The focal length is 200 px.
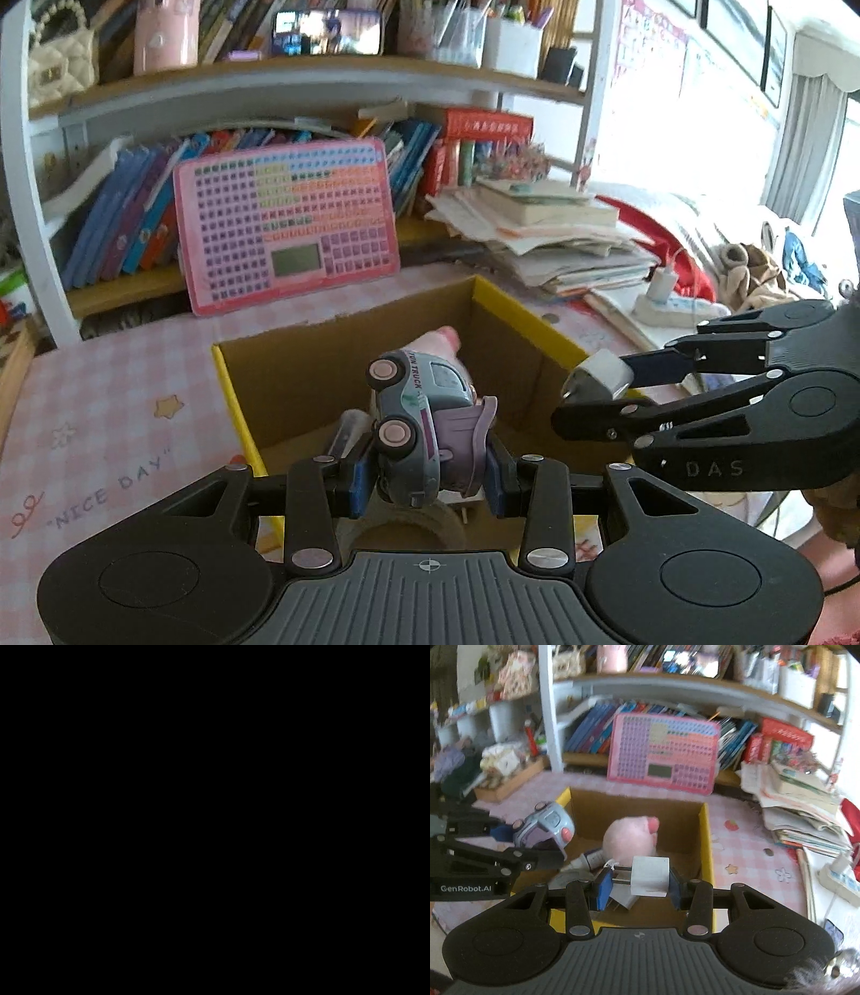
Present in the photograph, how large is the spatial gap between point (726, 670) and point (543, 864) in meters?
0.64

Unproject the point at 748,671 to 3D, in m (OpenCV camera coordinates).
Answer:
(0.278, -0.382, 0.334)

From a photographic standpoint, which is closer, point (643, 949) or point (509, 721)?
point (643, 949)

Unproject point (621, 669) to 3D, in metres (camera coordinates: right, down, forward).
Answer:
(-0.045, -0.430, 0.436)

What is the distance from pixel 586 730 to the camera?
64.6 centimetres

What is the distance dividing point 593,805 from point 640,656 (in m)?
0.49

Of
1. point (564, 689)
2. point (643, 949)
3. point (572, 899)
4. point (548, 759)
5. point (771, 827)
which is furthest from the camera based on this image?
point (548, 759)

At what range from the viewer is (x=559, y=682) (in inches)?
19.12

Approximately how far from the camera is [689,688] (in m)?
0.59

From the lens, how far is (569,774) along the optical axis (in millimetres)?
651

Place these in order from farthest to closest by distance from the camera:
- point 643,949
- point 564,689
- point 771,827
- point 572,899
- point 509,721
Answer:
1. point 509,721
2. point 564,689
3. point 771,827
4. point 572,899
5. point 643,949

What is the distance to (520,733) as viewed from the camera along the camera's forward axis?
0.69 metres

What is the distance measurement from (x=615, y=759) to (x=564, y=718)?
24.3 centimetres

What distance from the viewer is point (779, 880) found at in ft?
1.06

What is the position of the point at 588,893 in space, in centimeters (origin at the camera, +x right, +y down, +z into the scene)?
(-2.4, 3.4, 9.4)

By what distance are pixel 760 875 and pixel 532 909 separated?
40.0cm

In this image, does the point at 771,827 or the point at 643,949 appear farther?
the point at 771,827

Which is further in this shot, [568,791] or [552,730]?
[552,730]

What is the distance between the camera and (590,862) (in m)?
0.33

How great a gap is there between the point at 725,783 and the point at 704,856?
15.79 inches

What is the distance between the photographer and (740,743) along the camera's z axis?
0.54 meters

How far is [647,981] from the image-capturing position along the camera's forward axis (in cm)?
3.6

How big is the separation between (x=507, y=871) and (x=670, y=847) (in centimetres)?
30.6
